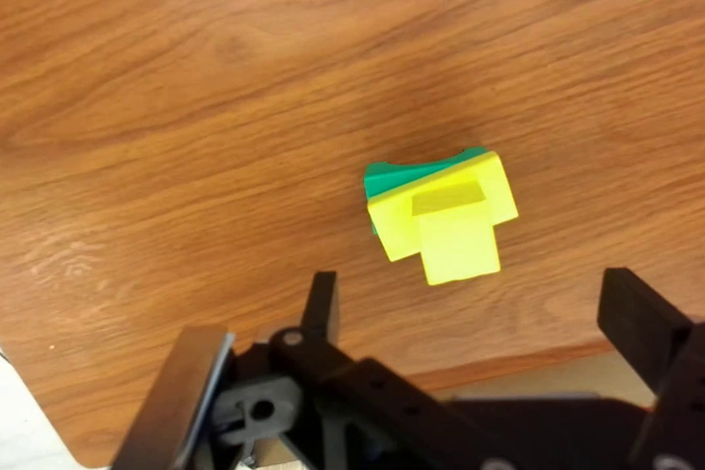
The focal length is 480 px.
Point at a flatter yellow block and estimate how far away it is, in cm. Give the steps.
Position in the image: (450, 208)
Endpoints: (446, 187), (465, 278)
Span in the image = sqrt((465 - 446)**2 + (278 - 187)**2) = 93 px
True span ~ 3.8 cm
Depth = focal length * true span / span in the image = 480 * 3.8 / 93 = 19.6 cm
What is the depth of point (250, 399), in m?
0.111
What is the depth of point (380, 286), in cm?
27.2
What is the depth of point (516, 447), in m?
0.079
